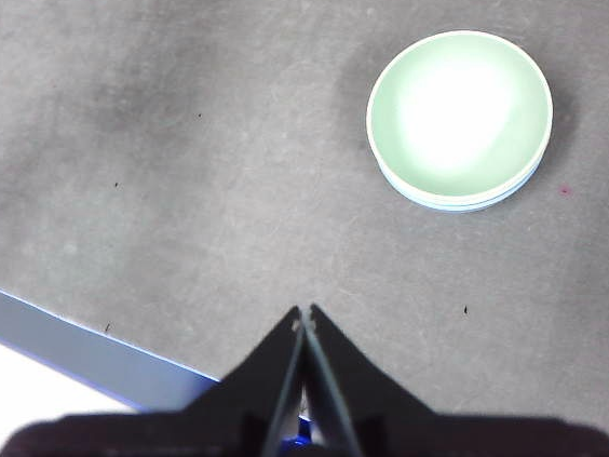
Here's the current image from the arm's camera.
Prompt: Taking depth into account, what's the distance between the spot at pixel (176, 159) and the spot at pixel (325, 81)? Answer in inches. Number only.
Response: 7.2

Prompt: Taking depth into account, what's the distance between the spot at pixel (126, 249) and the spot at pixel (384, 299)? Answer in inches. Number only.
Response: 10.9

Prompt: Taking depth into account, what's the distance between the spot at pixel (264, 44) and the spot at pixel (288, 358)? Answer in inches. Number only.
Response: 19.9

Prompt: Of the two, the spot at pixel (176, 159) and the spot at pixel (377, 205), which one is farther back?
Response: spot at pixel (176, 159)

Prompt: Quick one: the spot at pixel (288, 358) nearer the lens than the spot at pixel (325, 81)?
Response: Yes

Prompt: When you look at this picture and think about how far things are from the camera, which would you say is nearer, the spot at pixel (384, 299) or the spot at pixel (264, 44)?
Response: spot at pixel (384, 299)

Prompt: Along the viewing direction, how far away is the spot at pixel (126, 249)? Answer in inches. Number only.
Response: 20.3

